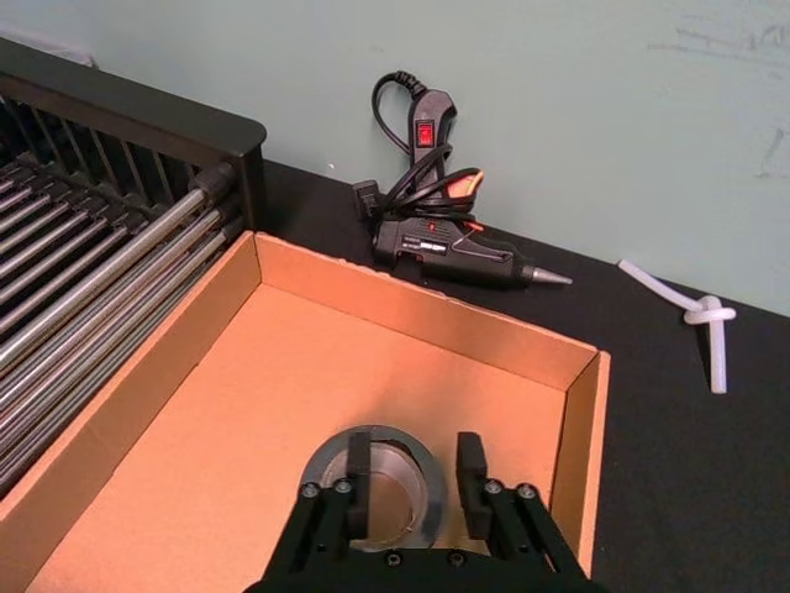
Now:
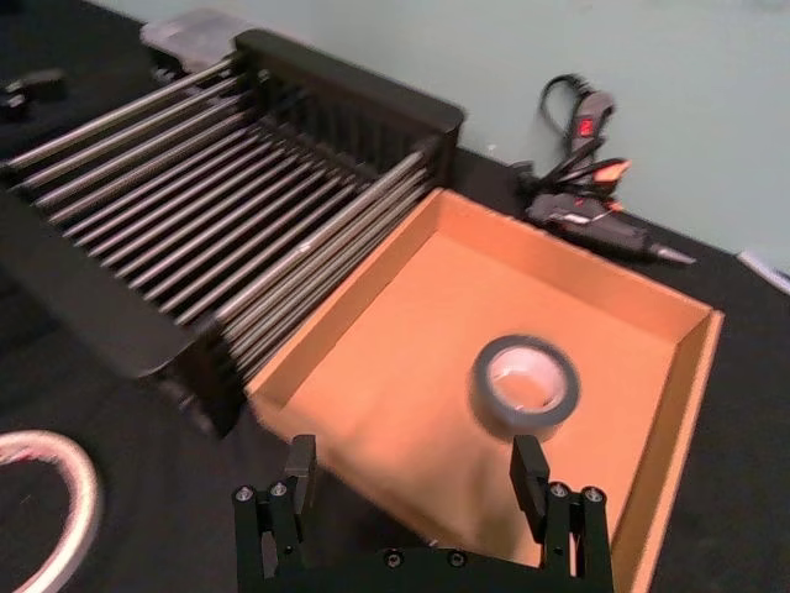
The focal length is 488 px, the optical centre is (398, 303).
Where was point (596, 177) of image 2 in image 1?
[449, 193]
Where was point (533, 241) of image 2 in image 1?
[378, 285]
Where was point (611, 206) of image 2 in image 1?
[471, 227]
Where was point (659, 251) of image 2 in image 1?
[532, 274]
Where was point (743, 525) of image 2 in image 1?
out of view
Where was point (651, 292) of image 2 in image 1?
[526, 334]
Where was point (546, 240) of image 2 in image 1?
[393, 282]
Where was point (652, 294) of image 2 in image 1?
[527, 337]
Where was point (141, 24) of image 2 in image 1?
out of view
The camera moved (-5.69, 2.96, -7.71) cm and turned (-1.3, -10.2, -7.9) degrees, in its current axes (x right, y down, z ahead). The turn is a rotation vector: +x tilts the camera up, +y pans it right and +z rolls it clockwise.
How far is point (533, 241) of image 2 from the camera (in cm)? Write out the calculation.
Match in image 1: (378, 285)
Lens distortion: small
Without the rotation = (378, 285) rotated by (1.3, 10.2, 7.9) degrees = (469, 277)
Parallax in x = 469 − 533 = -64 px
Pixels from centre = 469 − 398 = 71 px
Depth = (focal length × move right − pixels from centre × move ahead) / parallax = (488 × (-5.69) − 71 × (-7.71)) / (-64) = (-2776.72 − (-547.41)) / (-64) = -2229.31 / (-64) = 34.8 cm
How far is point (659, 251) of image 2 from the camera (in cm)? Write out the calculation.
Match in image 1: (532, 274)
Lens distortion: small
Without the rotation = (532, 274) rotated by (1.3, 10.2, 7.9) degrees = (635, 287)
Parallax in y = 287 − 251 = 36 px
Pixels from centre = 287 − 303 = -16 px
Depth = (focal length × move down − pixels from centre × move ahead) / parallax = (488 × 2.96 − (-16) × (-7.71)) / 36 = (1444.48 − 123.36) / 36 = 1321.12 / 36 = 36.7 cm
